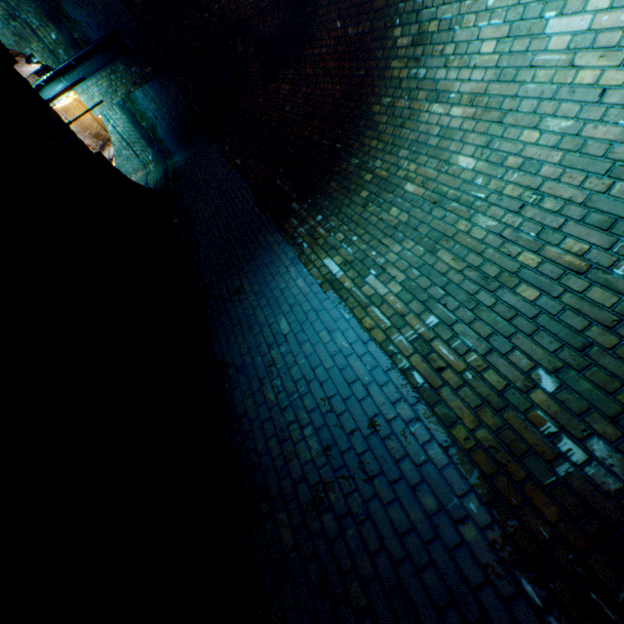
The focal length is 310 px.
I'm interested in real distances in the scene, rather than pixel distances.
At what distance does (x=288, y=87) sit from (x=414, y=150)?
472 cm

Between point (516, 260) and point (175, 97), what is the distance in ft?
39.5

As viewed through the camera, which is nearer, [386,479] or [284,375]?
[386,479]

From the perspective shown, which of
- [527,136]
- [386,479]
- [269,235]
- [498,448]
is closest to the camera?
[498,448]

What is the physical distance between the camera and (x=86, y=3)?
8422 mm

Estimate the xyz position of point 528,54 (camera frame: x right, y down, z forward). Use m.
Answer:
(1.61, -1.91, 2.31)

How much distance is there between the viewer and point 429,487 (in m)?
1.73

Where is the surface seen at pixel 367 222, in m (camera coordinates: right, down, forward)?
(0.60, -0.96, 3.37)

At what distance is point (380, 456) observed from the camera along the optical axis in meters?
1.94

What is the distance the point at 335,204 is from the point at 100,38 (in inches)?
381

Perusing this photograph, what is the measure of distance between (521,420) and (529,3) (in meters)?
2.91

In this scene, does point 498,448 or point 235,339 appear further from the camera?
point 235,339

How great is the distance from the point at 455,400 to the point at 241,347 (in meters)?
2.00

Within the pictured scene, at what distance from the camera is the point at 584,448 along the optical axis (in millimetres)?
1524

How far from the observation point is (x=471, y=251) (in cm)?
244

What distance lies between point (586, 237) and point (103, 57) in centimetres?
1214

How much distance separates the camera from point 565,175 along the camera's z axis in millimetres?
2076

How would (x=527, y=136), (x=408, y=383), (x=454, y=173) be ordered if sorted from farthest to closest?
(x=454, y=173)
(x=527, y=136)
(x=408, y=383)

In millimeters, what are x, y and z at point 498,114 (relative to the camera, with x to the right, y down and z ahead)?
(1510, -1597, 2523)

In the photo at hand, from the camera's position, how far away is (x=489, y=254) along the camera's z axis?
2.32 meters

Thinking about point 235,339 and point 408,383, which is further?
point 235,339

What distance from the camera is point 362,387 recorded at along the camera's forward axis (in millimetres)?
2275

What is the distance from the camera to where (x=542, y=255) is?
2.07 m
